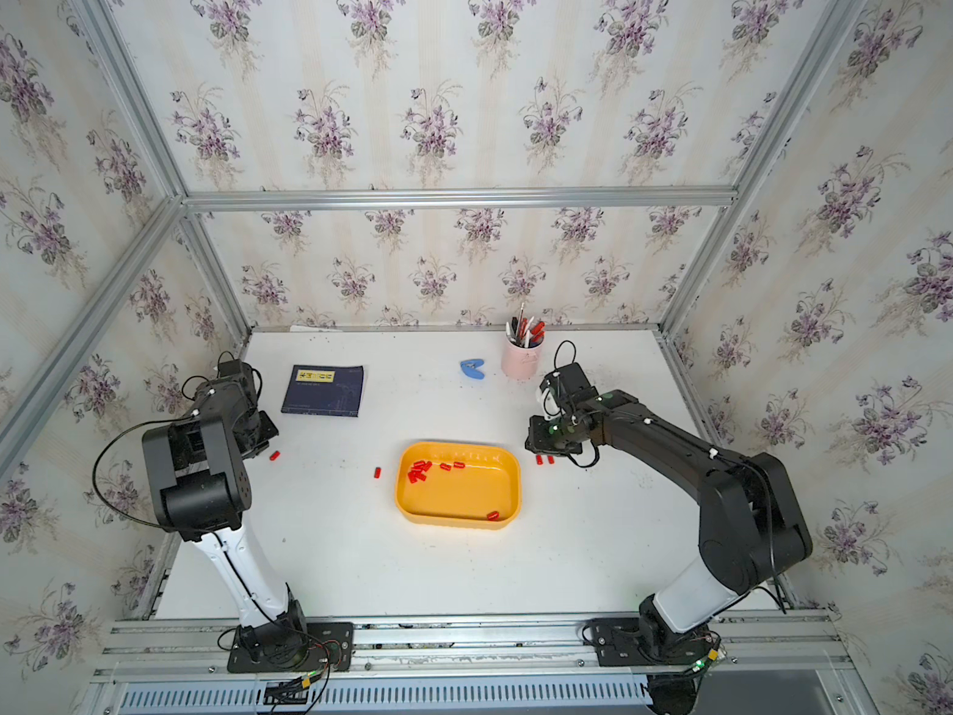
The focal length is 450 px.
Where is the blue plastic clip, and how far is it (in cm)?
(470, 366), 112.8 cm
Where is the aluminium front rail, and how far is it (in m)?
(754, 644), 0.758 m
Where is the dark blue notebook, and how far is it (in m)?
(311, 388), 1.078 m
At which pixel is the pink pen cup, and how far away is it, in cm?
(518, 363), 107.7 cm
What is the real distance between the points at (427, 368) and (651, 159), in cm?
67.5
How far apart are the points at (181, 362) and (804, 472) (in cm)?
129.6
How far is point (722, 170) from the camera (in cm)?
94.8
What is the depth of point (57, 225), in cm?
67.5
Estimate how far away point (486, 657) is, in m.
0.741
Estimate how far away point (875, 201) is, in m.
0.714
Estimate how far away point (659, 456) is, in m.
0.561
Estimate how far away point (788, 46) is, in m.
0.779
